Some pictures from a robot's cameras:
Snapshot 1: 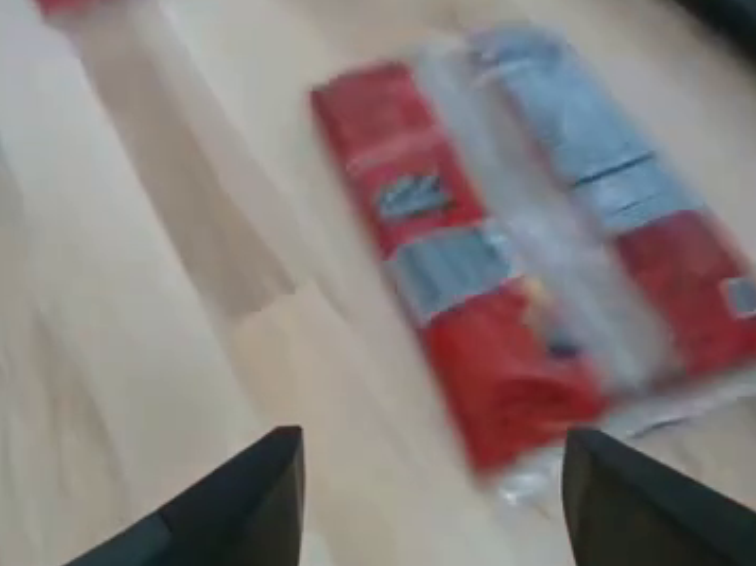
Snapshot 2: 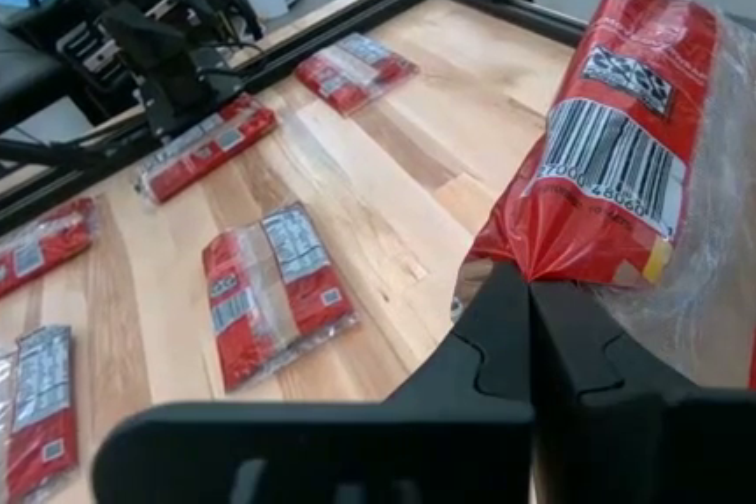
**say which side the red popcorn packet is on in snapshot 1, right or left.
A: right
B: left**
A: right

